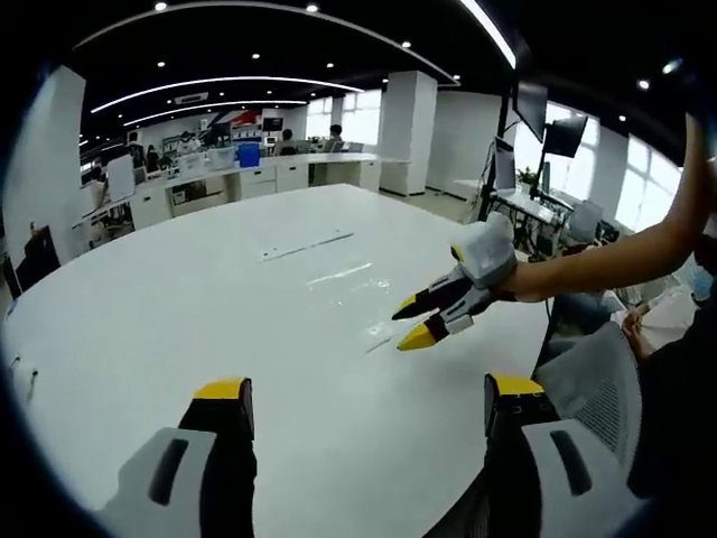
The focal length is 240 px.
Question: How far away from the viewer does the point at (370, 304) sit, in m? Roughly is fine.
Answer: About 0.43 m from the camera.

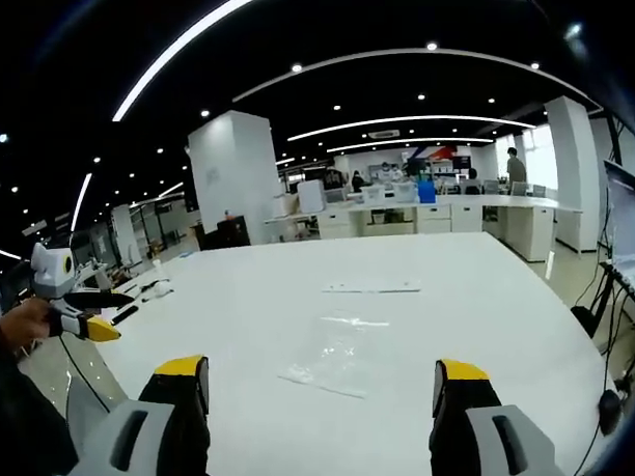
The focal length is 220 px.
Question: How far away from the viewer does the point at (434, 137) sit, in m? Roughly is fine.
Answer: About 5.63 m from the camera.

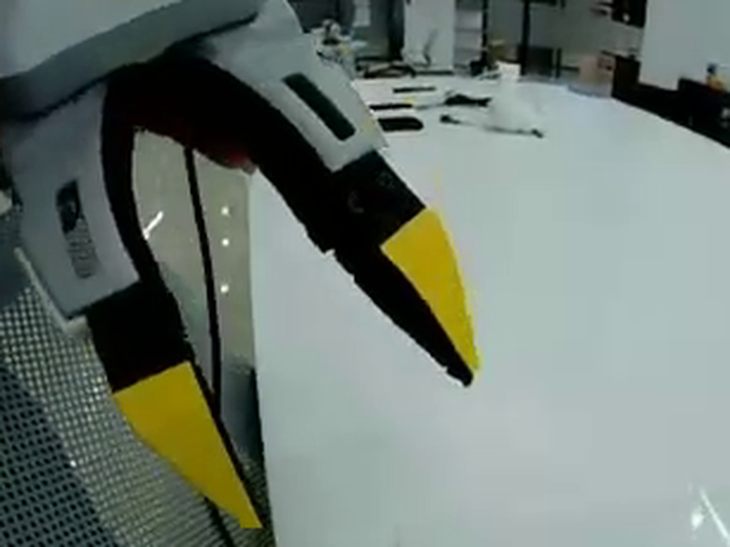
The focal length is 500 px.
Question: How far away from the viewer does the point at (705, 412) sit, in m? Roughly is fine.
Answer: About 0.25 m from the camera.

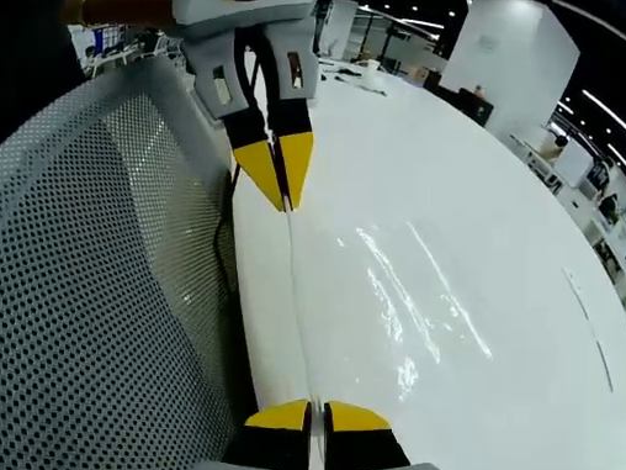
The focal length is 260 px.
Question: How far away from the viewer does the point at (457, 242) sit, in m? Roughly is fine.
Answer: About 0.29 m from the camera.

